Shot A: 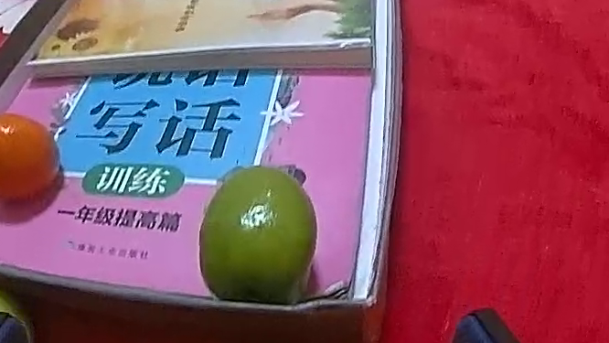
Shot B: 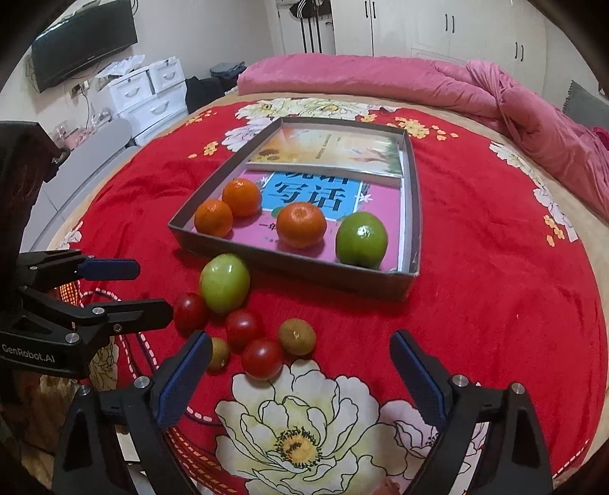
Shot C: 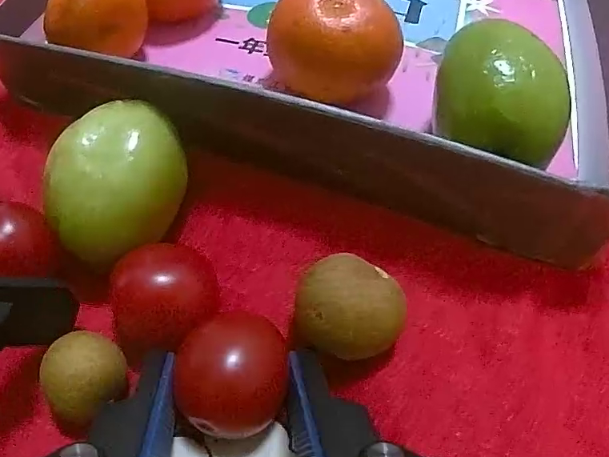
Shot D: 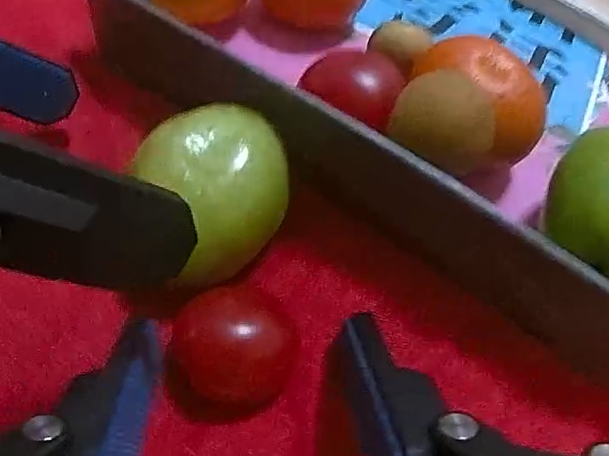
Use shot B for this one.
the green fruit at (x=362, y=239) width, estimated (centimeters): 3.8
